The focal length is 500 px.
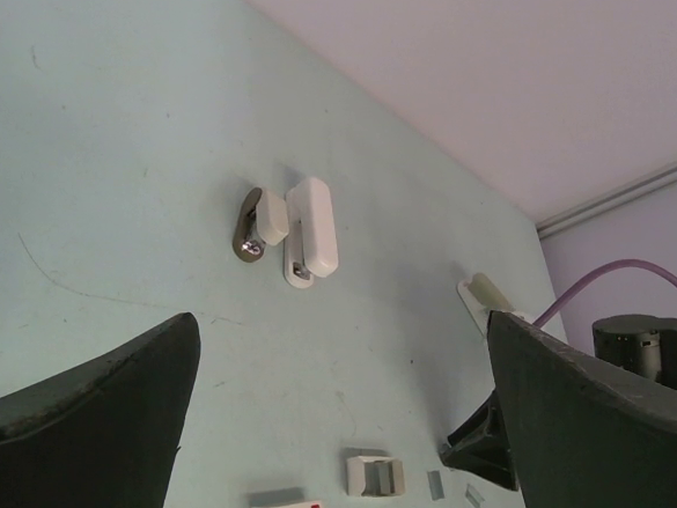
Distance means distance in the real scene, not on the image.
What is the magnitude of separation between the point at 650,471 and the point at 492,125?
0.764 metres

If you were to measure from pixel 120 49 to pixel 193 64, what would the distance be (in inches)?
2.84

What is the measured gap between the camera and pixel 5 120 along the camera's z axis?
324 millimetres

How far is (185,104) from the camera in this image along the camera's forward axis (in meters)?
0.445

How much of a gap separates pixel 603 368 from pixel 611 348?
0.343 metres

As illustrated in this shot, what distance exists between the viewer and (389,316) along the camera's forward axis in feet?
1.773

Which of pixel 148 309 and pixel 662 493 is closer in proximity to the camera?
pixel 662 493

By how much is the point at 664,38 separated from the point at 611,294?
460 mm

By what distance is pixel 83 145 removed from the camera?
0.358 m

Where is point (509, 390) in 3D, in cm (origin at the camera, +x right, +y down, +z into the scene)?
(4.4, 3.5, 12.7)

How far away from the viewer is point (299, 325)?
0.439 m

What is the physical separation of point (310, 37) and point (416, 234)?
0.279 meters

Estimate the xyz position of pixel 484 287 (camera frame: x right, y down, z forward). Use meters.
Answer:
(0.194, 0.044, 0.655)

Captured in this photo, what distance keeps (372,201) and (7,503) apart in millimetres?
553

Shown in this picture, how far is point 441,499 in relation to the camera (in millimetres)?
485

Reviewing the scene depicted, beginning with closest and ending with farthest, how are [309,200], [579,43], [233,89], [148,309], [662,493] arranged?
1. [662,493]
2. [148,309]
3. [309,200]
4. [233,89]
5. [579,43]

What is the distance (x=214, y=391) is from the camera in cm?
35.6

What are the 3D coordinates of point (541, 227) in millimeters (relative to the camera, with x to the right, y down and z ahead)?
(425, -56, 1034)

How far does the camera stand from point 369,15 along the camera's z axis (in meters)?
0.596

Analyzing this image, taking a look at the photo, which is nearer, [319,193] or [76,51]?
[76,51]

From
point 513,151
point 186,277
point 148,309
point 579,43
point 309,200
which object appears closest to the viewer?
point 148,309

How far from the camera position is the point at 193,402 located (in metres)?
0.341

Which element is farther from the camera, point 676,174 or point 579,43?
point 676,174
